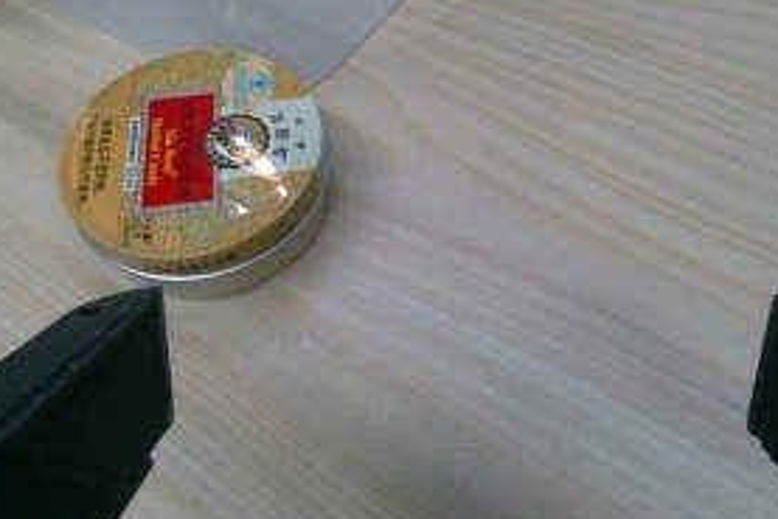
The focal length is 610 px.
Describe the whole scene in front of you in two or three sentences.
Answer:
A round, gold-topped metal tin with a red label and a silver base sits on a pale wood-grain surface. Behind it is part of a smooth greyish sheet or panel. My black gripper fingers show at the lower left and right edges of the view.
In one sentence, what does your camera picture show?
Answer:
It shows a round tin of herbal candy on a light wood-grain surface, with the black fingers of my gripper at the edges.
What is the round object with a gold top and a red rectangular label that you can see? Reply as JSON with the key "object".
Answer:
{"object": "herbal candy tin"}
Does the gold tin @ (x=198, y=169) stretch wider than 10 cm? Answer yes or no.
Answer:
No.
